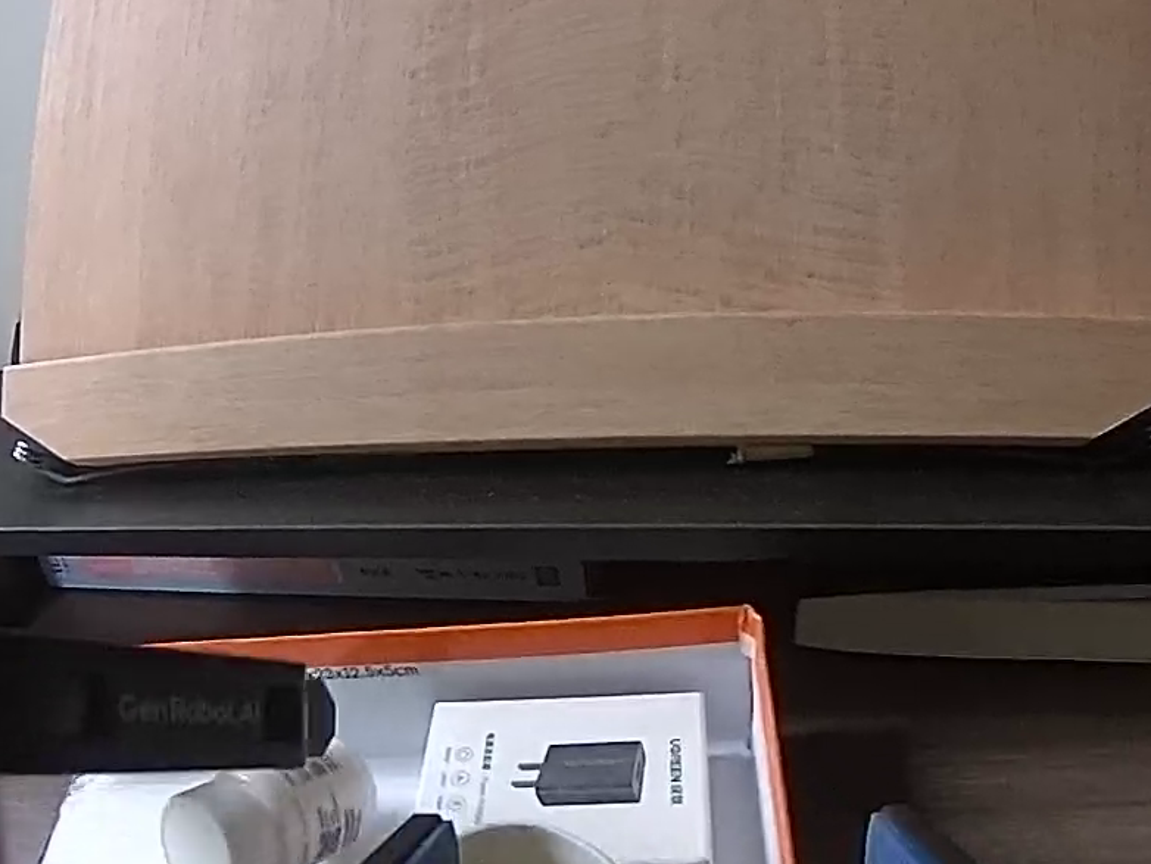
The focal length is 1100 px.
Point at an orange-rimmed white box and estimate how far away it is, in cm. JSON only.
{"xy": [777, 805], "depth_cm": 24.0}
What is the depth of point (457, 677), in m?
0.30
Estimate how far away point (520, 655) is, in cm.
30.1
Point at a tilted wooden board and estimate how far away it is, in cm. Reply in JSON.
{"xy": [608, 99], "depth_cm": 30.6}
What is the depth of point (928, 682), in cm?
33.4
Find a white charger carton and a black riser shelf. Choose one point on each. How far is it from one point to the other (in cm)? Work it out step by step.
White charger carton: pixel (571, 761), depth ≈ 28.2 cm
Black riser shelf: pixel (652, 511), depth ≈ 28.9 cm
Difference across the image ≈ 6.8 cm
Depth difference = 28.9 - 28.2 = 0.7 cm
Straight-line distance = √(difference across the image² + depth difference²) = √(6.8² + 0.7²) = 6.8 cm
